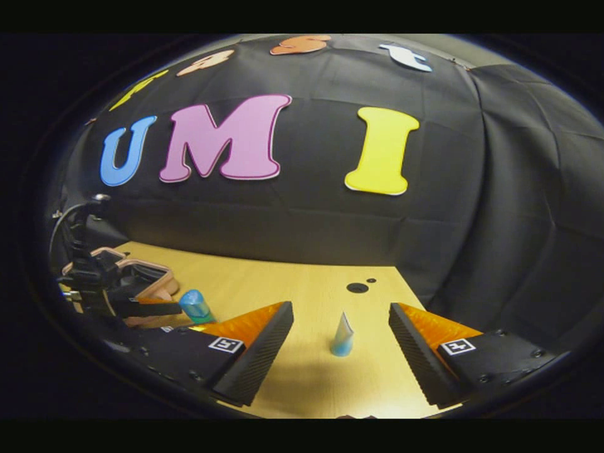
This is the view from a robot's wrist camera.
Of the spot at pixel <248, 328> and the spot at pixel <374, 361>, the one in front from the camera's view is the spot at pixel <248, 328>.
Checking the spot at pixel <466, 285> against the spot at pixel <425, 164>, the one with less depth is the spot at pixel <425, 164>.
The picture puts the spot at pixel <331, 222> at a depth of 48.5 centimetres.
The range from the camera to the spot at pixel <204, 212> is 49.7 centimetres.
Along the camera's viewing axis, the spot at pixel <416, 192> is 42.1 centimetres out.
